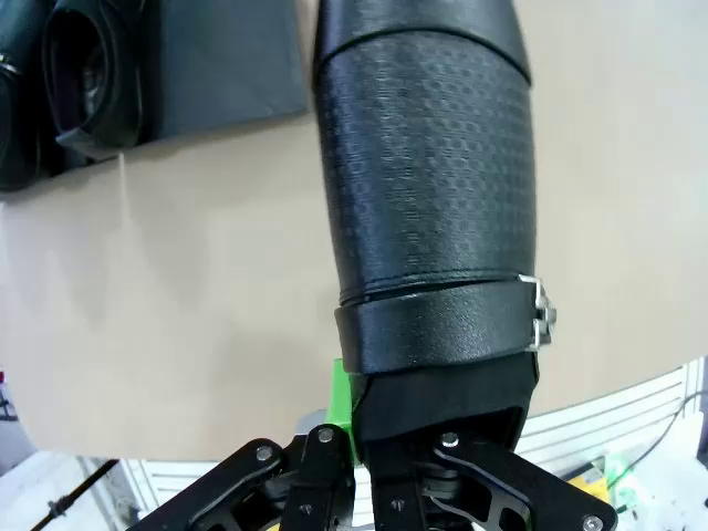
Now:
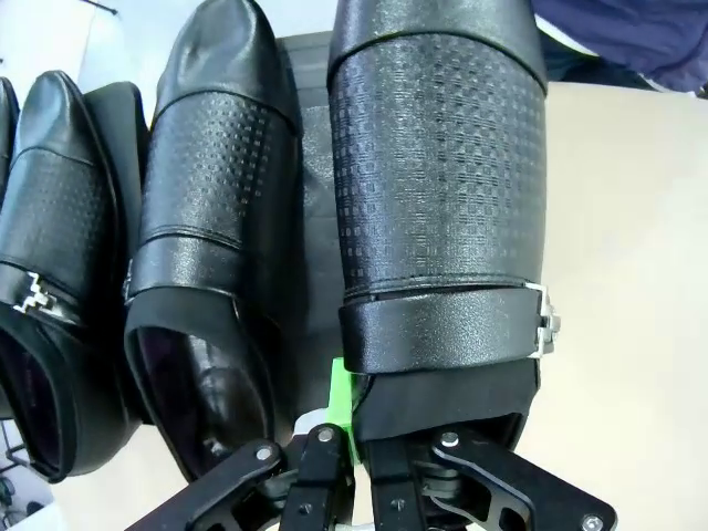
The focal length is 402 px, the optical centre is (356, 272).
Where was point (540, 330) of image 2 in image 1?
on the gripper
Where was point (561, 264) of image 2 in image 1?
hidden
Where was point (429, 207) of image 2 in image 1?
moved
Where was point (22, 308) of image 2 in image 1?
out of view
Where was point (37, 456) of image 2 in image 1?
out of view
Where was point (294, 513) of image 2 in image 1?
on the gripper
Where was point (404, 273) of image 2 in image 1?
moved
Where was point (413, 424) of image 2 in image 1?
moved
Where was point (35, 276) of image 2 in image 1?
out of view
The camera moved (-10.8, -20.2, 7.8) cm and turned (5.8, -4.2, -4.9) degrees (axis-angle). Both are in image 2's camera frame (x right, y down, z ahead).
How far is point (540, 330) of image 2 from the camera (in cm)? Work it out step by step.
Match in image 1: it moves with the camera, so can't triangulate
Estimated depth ≈ 10.5 cm
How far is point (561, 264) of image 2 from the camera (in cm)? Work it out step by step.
Match in image 1: hidden, so can't triangulate
Estimated depth ≈ 30.2 cm
